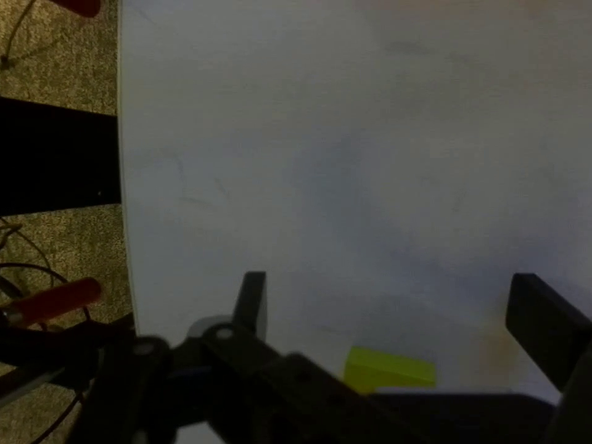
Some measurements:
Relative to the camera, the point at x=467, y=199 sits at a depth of 16.2 centimeters.
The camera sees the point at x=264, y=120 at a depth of 17.7 centimeters.
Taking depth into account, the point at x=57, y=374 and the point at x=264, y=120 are 17.9 centimeters apart.
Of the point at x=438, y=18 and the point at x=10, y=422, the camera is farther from the point at x=10, y=422.
